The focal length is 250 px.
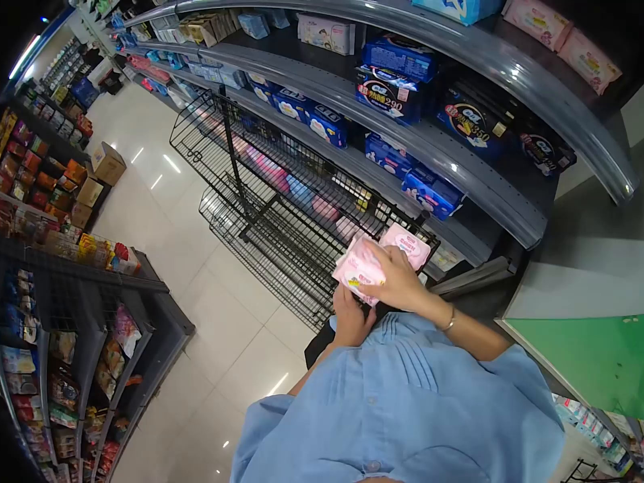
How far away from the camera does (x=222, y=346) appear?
1390mm

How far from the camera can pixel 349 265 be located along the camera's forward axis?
1.418 ft

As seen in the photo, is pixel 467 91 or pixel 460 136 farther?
pixel 460 136

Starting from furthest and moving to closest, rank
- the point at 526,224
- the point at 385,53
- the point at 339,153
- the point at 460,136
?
the point at 339,153 → the point at 460,136 → the point at 526,224 → the point at 385,53

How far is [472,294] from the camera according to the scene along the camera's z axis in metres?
0.892

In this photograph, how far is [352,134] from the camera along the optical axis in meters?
0.658

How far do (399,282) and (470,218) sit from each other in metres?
0.365

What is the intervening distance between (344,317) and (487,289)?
2.257ft

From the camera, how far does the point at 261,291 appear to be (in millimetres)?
1424

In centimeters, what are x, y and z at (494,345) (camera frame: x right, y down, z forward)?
(27.7, 16.8, 30.1)

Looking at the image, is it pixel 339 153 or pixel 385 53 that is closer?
pixel 385 53

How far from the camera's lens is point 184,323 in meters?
1.381

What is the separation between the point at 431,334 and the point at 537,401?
0.226 meters

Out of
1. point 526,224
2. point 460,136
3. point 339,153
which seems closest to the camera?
point 526,224

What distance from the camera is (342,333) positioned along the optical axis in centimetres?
49.6

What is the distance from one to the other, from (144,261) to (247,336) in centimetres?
103.5

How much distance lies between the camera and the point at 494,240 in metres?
0.572

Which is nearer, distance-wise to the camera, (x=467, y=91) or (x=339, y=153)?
(x=467, y=91)

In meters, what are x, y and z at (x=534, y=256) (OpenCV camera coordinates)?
(0.692, 0.042, 0.585)

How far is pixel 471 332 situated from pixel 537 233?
9.49 inches

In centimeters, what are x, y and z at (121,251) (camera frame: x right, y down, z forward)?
(-144.5, 5.5, 133.8)

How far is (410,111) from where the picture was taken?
0.382m

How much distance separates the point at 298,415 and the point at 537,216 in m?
0.541
